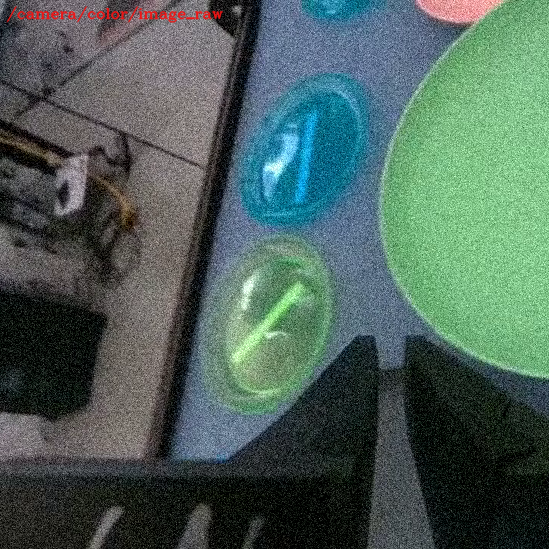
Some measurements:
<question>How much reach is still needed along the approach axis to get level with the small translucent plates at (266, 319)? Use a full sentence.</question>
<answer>In the pointing direction, the distance still to close between the jaws and the small translucent plates at (266, 319) is 31.4 centimeters.</answer>
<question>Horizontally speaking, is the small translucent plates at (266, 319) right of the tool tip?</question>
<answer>No.</answer>
